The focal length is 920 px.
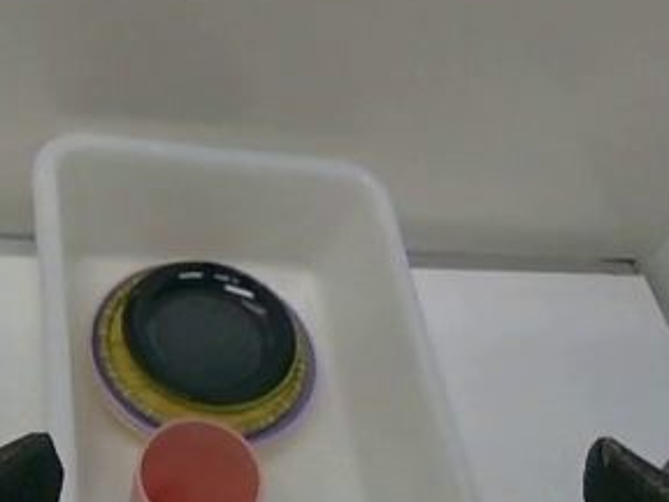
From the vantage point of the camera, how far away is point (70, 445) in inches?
23.42

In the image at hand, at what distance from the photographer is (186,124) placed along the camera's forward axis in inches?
30.88

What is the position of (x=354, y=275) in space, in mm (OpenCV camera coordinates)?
(19, 24, 857)

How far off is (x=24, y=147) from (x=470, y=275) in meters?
0.489

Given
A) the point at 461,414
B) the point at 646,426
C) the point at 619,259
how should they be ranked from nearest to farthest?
1. the point at 461,414
2. the point at 646,426
3. the point at 619,259

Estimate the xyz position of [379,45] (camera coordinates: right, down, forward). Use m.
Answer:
(0.037, -0.166, 0.766)

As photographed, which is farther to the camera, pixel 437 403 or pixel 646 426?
pixel 646 426

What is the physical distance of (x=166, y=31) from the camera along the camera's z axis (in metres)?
0.703

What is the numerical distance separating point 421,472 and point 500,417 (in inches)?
7.68

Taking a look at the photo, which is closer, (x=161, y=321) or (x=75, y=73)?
(x=75, y=73)

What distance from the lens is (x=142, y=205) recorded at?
813 millimetres

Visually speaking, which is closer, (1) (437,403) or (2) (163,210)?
(1) (437,403)

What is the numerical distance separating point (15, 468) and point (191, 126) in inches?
26.72

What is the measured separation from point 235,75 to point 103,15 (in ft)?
0.390

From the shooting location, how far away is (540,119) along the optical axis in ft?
2.904

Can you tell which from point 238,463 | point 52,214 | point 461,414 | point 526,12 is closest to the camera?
point 238,463

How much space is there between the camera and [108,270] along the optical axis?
83.1 cm

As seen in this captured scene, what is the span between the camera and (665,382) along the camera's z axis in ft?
3.342

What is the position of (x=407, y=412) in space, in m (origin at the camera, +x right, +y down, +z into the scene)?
(0.062, 0.136, 0.758)

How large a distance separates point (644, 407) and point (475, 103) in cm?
39.4

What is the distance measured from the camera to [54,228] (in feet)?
2.295

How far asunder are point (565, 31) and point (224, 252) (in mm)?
369

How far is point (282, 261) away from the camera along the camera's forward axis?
2.986 feet
